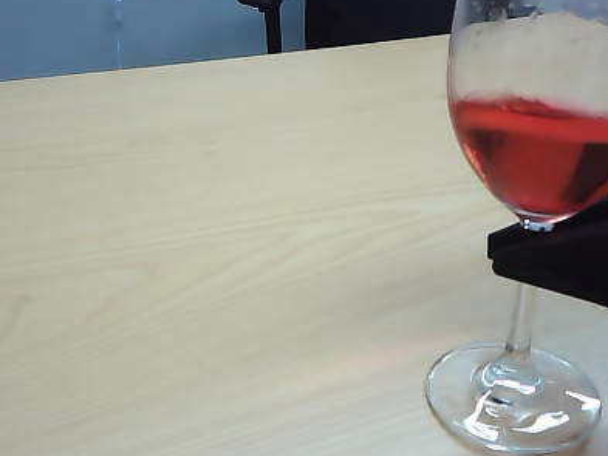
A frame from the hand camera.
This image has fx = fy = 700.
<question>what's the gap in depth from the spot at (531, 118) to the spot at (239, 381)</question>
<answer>About 3.6 inches</answer>
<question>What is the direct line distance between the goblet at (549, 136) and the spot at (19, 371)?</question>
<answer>About 9.7 inches</answer>
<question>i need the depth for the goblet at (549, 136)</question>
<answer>About 9.0 inches</answer>
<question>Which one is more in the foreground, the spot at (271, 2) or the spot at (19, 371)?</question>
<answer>The spot at (19, 371)</answer>
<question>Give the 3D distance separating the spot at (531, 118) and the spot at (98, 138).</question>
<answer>About 16.1 inches</answer>
